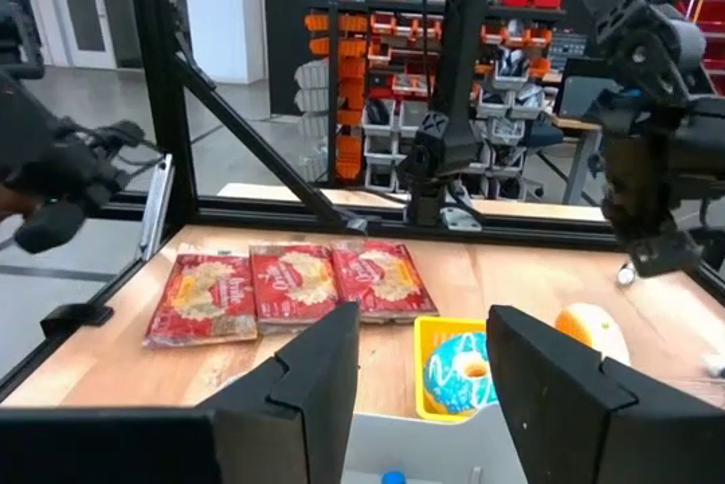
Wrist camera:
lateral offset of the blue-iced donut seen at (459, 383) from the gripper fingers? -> 4.7 cm to the right
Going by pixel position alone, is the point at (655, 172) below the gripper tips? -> no
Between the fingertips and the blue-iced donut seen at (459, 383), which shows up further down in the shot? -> the blue-iced donut seen at (459, 383)
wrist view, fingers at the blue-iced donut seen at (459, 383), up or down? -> down
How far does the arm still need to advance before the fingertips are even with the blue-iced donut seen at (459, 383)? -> 16.2 cm
